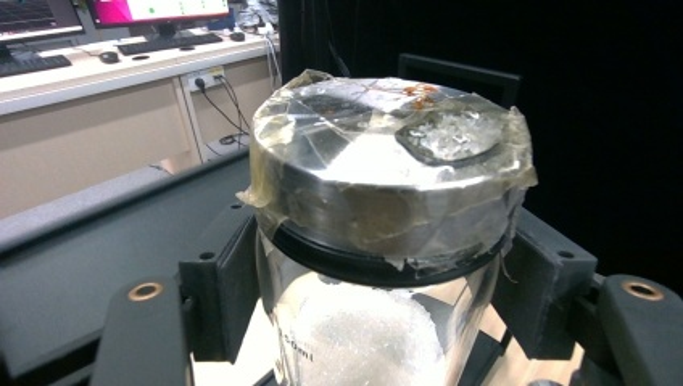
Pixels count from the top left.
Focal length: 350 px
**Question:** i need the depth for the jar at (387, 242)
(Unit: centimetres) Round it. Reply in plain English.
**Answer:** I'd say 6 centimetres.

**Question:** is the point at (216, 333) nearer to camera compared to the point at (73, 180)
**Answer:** yep

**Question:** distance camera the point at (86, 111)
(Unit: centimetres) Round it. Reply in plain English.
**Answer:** Depth: 128 centimetres.

